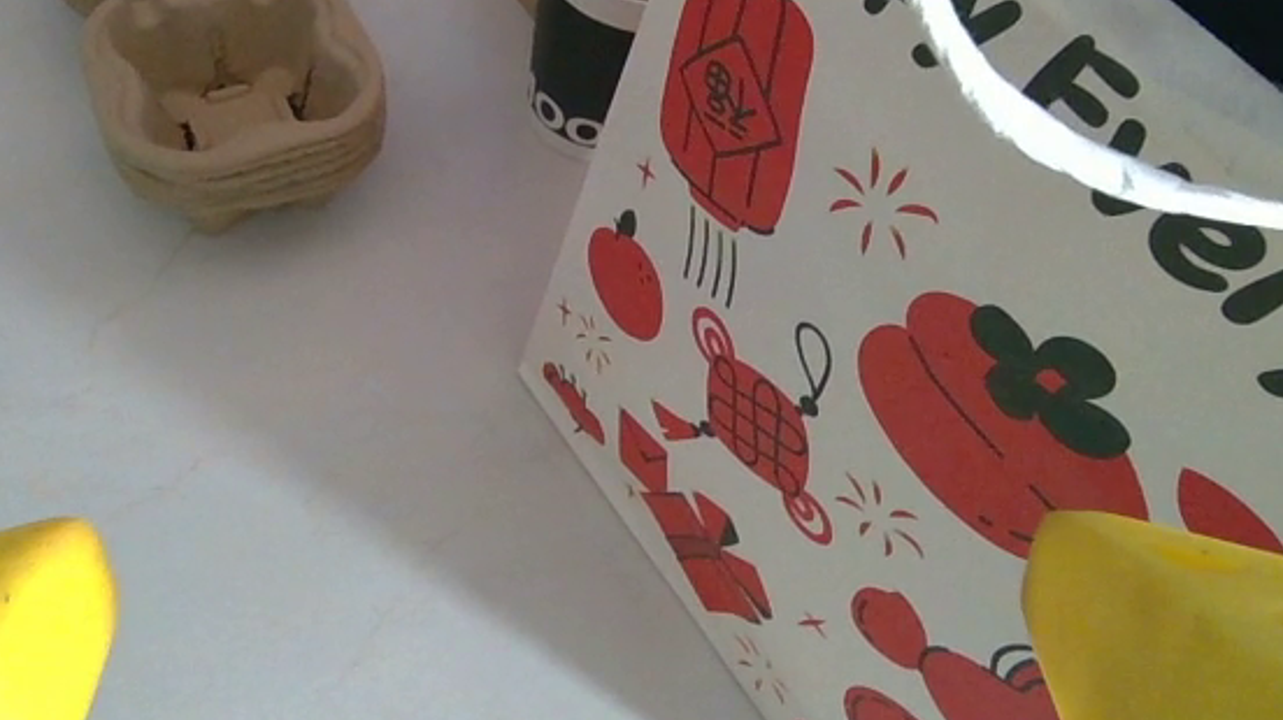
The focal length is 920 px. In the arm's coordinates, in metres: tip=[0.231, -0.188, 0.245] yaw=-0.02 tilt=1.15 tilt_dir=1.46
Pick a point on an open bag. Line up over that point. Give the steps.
Open bag: pixel (851, 363)
Where the gripper would land: below the image
Error right in the image ≈ 0.077 m
Error up in the image ≈ 0.070 m
Image right, in the arm's axes = (cos(yaw), sin(yaw)) = (cos(-0.02), sin(-0.02)) = (1.000, -0.020)
Image up, in the arm's axes = (-sin(yaw), cos(yaw)) = (0.020, 1.000)
Move = error right × image right + error up × image up = 0.077 × (1.000, -0.020) + 0.070 × (0.020, 1.000) = (0.078, 0.068) m
Target = tip + move = (0.231, -0.188) + (0.078, 0.068) = (0.309, -0.120) m
Length of the move = √(0.078² + 0.068²) = 0.103 m
Lined up before the move (within 0.02 m)? 0.103 ≥ 0.02, so no
